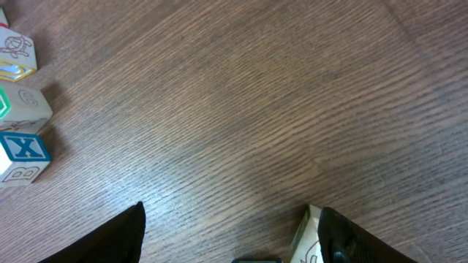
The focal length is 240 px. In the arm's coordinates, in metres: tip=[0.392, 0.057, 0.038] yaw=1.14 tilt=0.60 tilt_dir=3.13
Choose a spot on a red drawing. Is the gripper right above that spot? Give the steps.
Red drawing: at (22, 174)
Going straight down, the gripper lands at: (253, 198)
Gap right in the picture ≈ -0.175 m
Gap up in the picture ≈ 0.011 m
Picture right, in the arm's axes = (cos(yaw), sin(yaw)) = (cos(1.14), sin(1.14)) = (0.418, 0.909)
Picture up, in the arm's axes = (-sin(yaw), cos(yaw)) = (-0.909, 0.418)
Move = gap right × picture right + gap up × picture up = -0.175 × (0.418, 0.909) + 0.011 × (-0.909, 0.418) = (-0.083, -0.154) m
Goal = tip + move = (0.392, 0.057) + (-0.083, -0.154) = (0.309, -0.097) m
Distance to move = √((-0.083)² + (-0.154)²) = 0.175 m
Lined up (within 0.02 m)? 0.175 ≥ 0.02, so no
